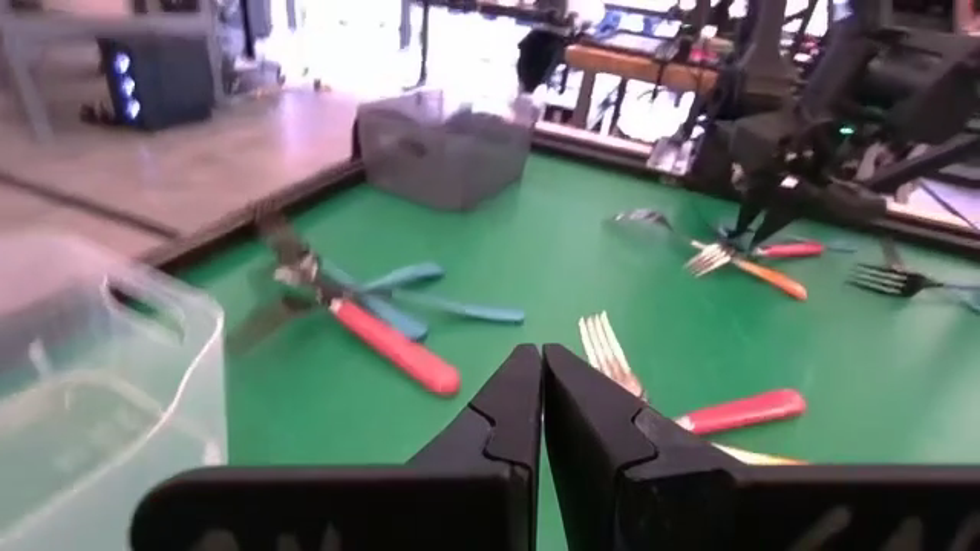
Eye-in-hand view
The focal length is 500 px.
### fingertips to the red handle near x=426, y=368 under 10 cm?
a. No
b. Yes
a

